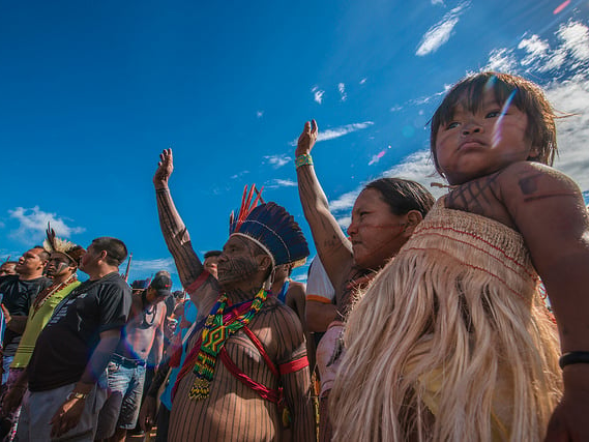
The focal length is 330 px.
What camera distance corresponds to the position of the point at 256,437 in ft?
6.77

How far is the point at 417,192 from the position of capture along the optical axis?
1873 mm

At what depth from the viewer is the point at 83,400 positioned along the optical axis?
3.51 metres

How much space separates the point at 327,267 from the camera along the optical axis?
2008mm

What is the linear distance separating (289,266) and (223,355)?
196 cm

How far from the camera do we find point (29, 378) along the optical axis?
3673 millimetres

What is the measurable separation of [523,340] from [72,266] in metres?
6.23

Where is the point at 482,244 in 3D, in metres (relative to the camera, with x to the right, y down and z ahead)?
(0.60, 0.08, 1.04)

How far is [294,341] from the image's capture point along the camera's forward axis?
2486 mm

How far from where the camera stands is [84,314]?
3885 mm

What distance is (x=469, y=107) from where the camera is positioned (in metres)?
1.29

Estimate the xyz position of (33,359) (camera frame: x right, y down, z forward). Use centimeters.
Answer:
(-293, 156, 379)

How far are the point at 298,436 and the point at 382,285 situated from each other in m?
1.68

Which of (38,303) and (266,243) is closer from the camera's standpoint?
(266,243)

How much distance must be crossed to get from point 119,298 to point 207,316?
1.85 metres

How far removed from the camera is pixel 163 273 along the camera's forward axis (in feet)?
20.5

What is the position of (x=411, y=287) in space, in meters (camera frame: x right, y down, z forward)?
(0.39, 0.22, 1.10)

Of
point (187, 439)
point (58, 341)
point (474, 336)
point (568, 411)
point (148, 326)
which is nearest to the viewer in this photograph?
point (568, 411)

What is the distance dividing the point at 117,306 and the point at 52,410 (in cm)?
117

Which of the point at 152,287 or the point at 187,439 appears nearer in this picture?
the point at 187,439

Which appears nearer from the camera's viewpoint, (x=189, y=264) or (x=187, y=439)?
(x=187, y=439)

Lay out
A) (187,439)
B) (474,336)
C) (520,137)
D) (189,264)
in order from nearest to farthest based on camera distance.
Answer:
(474,336), (520,137), (187,439), (189,264)

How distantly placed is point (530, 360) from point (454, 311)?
22cm
